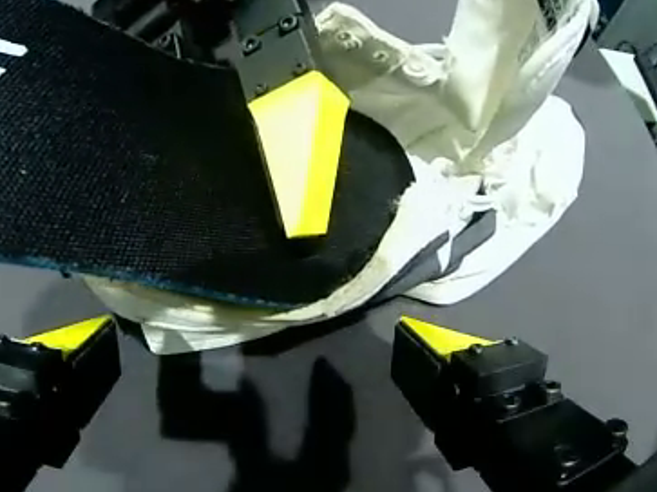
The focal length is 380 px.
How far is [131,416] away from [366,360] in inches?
4.93

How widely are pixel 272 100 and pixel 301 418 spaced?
0.154 m

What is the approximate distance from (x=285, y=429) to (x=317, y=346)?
4.7cm

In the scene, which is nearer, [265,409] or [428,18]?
[265,409]

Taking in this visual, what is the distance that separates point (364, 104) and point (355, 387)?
13.7 centimetres

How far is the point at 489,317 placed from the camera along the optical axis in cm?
21.0

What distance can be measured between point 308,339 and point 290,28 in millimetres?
148

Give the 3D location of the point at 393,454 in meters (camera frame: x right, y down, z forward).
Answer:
(0.038, 0.112, 0.180)

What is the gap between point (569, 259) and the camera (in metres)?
0.228

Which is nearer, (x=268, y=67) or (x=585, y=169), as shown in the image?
(x=268, y=67)

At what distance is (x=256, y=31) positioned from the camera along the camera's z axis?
93mm

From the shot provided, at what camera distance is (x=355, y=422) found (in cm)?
18.4

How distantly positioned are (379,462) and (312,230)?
0.492 ft

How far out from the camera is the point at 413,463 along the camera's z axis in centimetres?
18.0

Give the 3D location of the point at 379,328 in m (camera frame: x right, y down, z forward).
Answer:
(0.027, 0.044, 0.200)

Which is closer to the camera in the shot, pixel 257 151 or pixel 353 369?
pixel 257 151

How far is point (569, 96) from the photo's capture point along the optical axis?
0.913 ft

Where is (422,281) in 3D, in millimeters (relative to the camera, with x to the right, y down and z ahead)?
(46, 18, 184)

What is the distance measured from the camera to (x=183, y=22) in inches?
4.13

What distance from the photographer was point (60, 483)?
14.4 centimetres

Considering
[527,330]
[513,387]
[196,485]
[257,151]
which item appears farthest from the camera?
[527,330]

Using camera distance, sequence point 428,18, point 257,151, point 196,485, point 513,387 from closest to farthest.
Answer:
point 513,387, point 257,151, point 196,485, point 428,18

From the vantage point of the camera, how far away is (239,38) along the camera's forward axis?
94 millimetres
